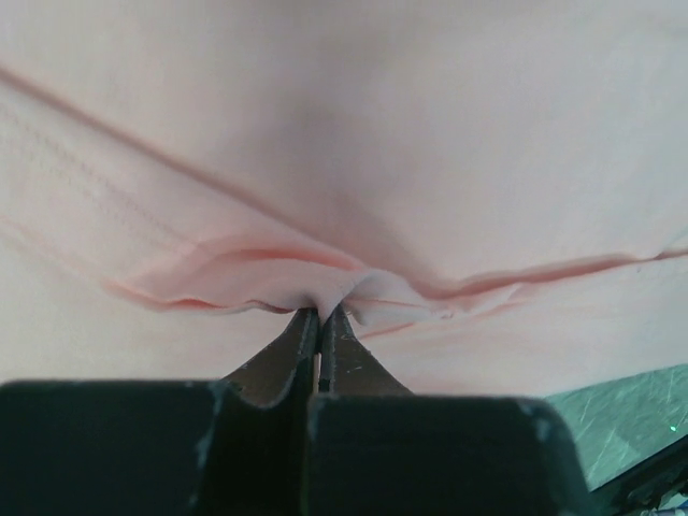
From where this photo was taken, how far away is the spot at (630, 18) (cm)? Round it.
~19 centimetres
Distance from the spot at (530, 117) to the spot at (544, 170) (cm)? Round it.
~3 centimetres
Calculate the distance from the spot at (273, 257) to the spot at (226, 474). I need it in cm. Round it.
~14 centimetres
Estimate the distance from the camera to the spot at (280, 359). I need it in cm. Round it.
~9 centimetres
